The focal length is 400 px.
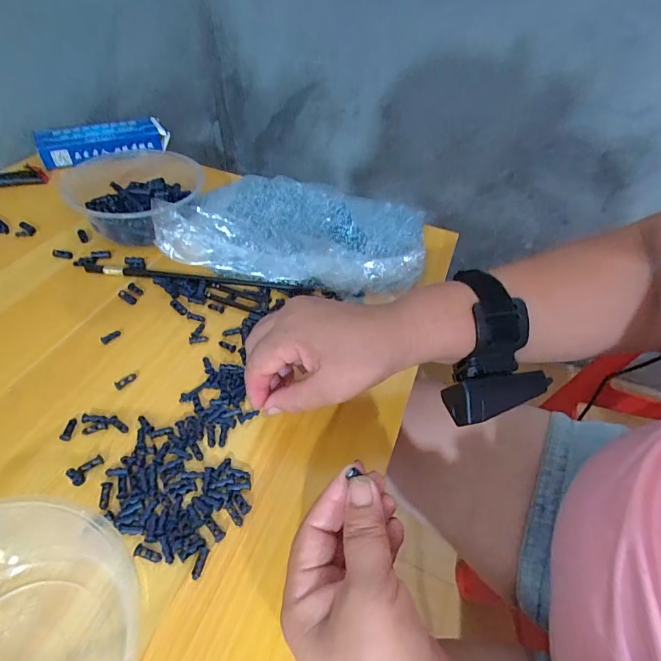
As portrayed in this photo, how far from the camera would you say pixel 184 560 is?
0.239 meters

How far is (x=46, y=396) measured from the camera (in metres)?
0.308

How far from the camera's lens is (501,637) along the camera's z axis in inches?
22.88

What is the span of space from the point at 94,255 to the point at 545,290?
426 mm

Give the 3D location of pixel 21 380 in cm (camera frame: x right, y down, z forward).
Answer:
(-24.8, 4.0, 31.8)

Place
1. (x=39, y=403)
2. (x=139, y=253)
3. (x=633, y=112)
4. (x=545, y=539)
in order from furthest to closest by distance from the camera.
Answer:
(x=633, y=112), (x=139, y=253), (x=545, y=539), (x=39, y=403)

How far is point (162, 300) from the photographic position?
0.384 metres

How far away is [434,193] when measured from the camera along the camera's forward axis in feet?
2.699

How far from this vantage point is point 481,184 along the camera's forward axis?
2.611ft

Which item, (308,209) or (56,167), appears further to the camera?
(56,167)

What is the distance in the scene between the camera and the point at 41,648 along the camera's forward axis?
0.209 metres

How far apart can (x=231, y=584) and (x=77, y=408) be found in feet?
0.575

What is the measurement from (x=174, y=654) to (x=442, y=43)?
0.859 meters

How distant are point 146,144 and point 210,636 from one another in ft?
1.958

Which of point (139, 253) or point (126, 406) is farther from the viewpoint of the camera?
point (139, 253)

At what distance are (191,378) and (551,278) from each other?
0.284 meters

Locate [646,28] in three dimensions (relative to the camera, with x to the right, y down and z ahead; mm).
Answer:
(473, -451, 591)

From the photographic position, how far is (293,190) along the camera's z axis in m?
0.457

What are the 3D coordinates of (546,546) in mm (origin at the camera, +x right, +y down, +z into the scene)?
(186, 186, 341)

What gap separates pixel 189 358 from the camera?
1.122ft

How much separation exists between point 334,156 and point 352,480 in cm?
83.6

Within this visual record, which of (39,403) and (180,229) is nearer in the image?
(39,403)

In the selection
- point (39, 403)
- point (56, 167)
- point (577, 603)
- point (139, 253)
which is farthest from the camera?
point (56, 167)
